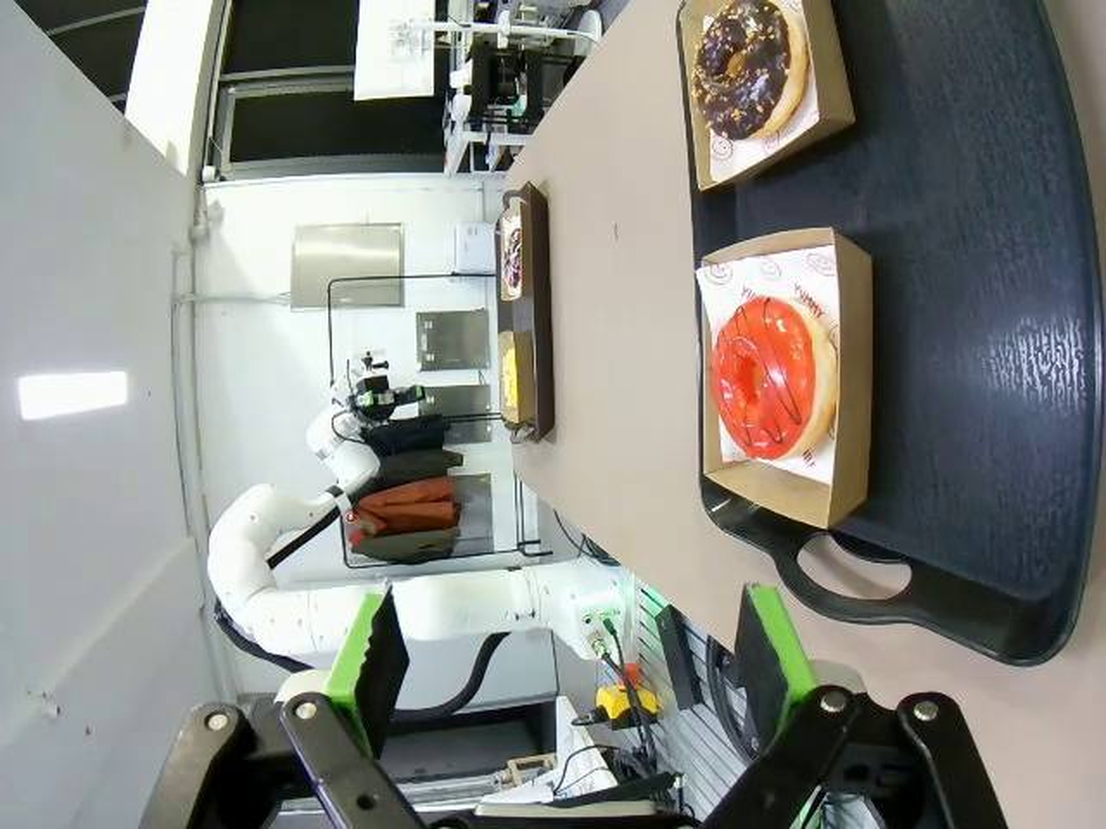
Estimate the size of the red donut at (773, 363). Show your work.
Actual span: about 8.6 cm
Edge pixels: (774, 299), (774, 458)
Span in the image = 458 - 299 = 159 px
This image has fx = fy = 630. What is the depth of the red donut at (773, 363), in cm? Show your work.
Distance from the camera = focal length * actual span / span in the image = 630 * 8.6 / 159 = 34.1 cm
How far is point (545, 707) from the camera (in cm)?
446.9
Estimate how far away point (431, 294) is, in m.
3.907
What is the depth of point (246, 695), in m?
3.670
